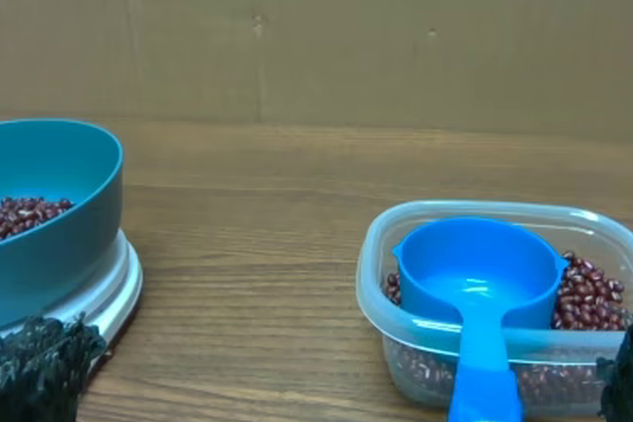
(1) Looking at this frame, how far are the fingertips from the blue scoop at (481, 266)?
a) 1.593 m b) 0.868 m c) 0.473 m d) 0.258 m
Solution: d) 0.258 m
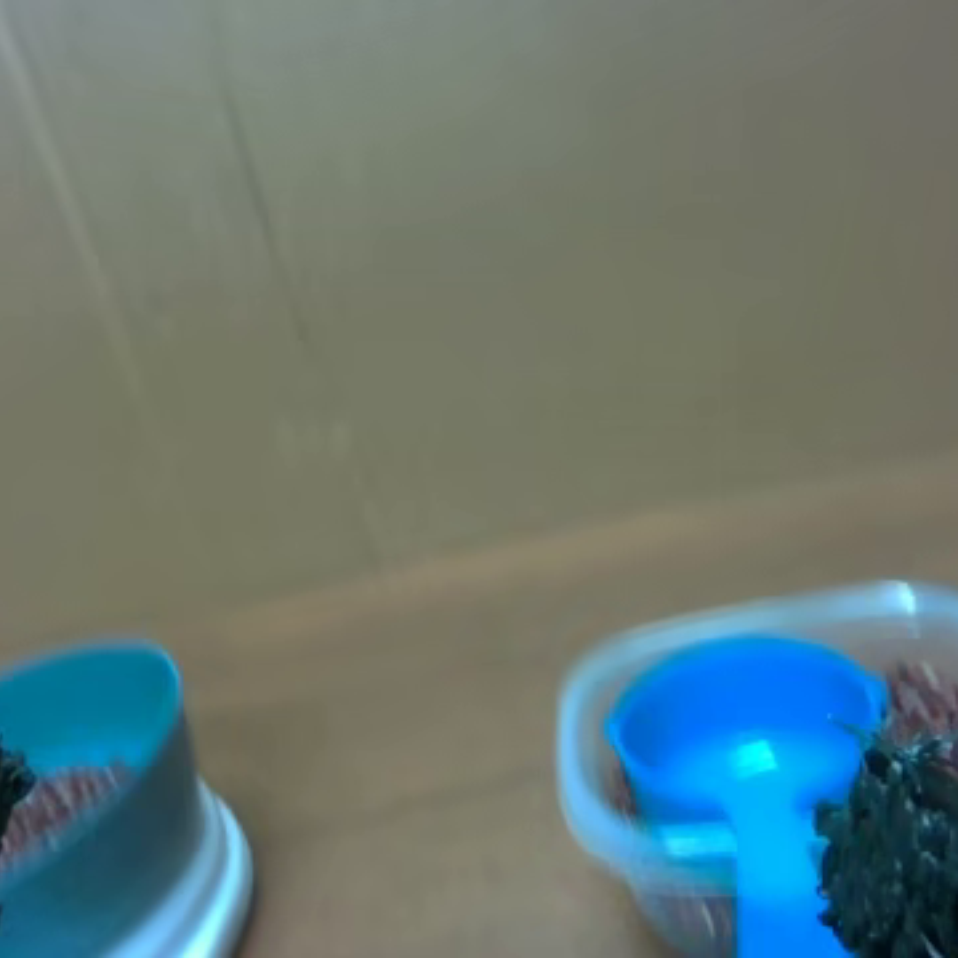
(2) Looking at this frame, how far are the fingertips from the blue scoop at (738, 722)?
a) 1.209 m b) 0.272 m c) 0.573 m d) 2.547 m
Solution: b) 0.272 m
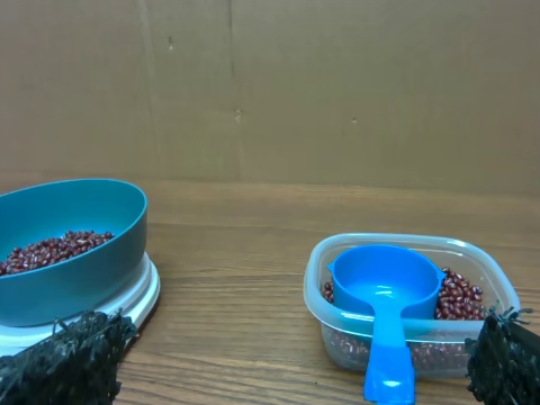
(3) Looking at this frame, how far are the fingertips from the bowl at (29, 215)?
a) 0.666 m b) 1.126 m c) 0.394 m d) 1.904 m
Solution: c) 0.394 m
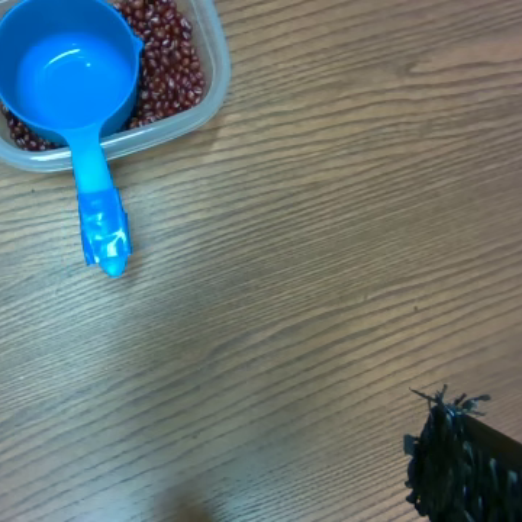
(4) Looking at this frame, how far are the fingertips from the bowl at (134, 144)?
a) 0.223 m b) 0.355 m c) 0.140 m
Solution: a) 0.223 m
